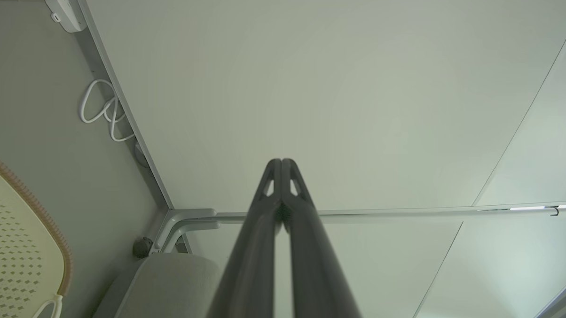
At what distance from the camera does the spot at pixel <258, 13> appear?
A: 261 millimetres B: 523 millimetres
B
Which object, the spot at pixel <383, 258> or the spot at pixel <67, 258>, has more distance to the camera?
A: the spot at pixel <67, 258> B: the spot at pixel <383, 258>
B
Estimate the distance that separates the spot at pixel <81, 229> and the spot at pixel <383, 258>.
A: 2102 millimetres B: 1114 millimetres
B
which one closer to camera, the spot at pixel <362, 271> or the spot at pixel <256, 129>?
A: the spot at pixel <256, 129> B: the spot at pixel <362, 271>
A
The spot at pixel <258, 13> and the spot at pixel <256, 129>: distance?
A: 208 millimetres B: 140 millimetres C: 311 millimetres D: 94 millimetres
C
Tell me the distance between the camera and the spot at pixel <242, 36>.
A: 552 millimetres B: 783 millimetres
A
